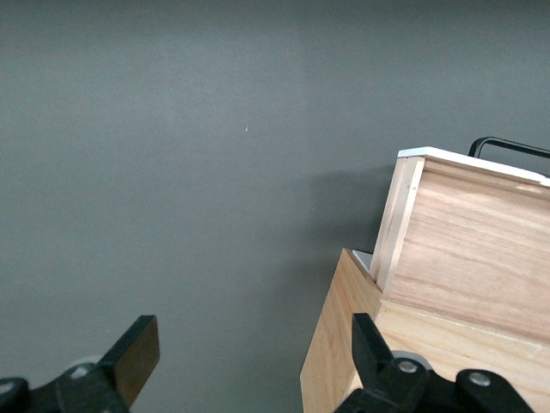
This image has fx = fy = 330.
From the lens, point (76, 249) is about 0.565 metres away.
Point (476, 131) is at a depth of 0.533 metres.
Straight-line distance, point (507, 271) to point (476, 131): 0.229 metres.
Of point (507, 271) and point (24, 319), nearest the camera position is point (507, 271).
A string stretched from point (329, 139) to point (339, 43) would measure 0.146 metres.
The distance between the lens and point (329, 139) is 0.534 metres.
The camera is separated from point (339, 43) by 0.508 metres.
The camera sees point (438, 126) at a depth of 0.531 metres.
